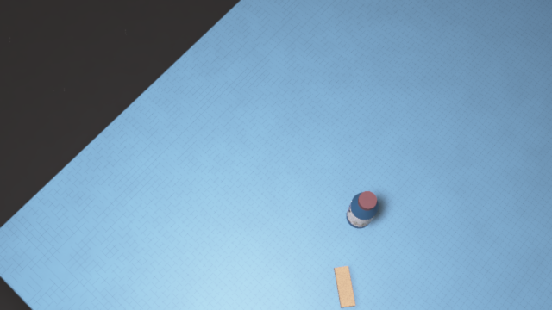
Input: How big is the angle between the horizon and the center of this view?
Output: about 70°
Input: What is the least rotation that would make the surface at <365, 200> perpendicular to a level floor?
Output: about 89°
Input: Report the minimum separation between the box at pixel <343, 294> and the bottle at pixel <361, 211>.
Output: about 7 centimetres
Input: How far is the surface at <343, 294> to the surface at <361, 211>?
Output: about 15 centimetres
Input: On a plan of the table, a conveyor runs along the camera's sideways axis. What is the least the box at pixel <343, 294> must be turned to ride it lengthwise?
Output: about 82°
